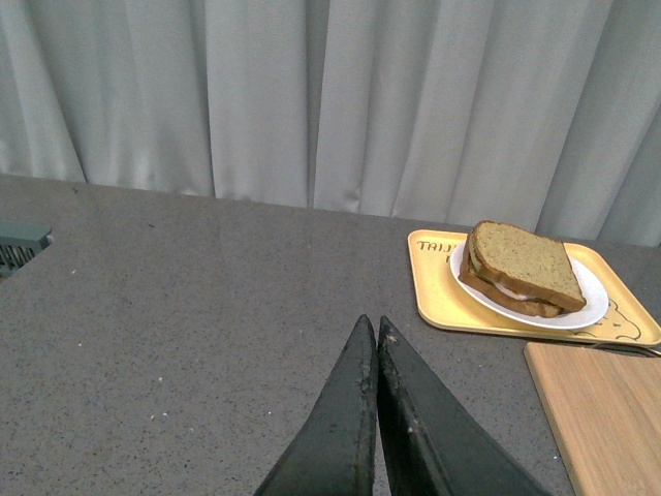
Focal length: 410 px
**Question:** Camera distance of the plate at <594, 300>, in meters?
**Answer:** That's 0.530 meters.

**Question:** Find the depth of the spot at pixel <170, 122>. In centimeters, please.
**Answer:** I'd estimate 69.6 centimeters.

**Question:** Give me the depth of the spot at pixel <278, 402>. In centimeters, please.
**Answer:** Roughly 40.3 centimeters from the viewpoint.

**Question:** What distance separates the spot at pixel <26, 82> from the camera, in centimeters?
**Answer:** I'd say 67.5 centimeters.

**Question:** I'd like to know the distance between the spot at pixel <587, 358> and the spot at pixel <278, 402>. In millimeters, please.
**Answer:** Estimated: 349 millimeters.

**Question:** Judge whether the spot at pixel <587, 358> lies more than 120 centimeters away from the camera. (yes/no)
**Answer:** no

